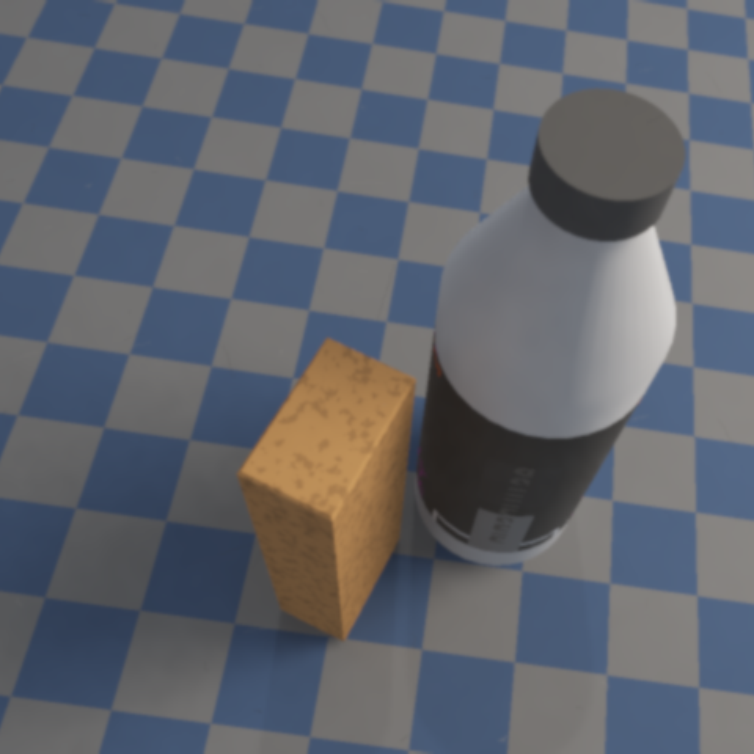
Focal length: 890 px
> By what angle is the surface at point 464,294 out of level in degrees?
About 65°.
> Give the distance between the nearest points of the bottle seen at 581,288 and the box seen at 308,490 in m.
About 0.011 meters.
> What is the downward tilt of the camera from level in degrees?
About 61°.
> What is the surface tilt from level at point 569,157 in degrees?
About 0°.
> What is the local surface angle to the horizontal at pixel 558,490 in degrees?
About 90°.
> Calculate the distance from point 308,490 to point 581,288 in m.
About 0.076 meters.
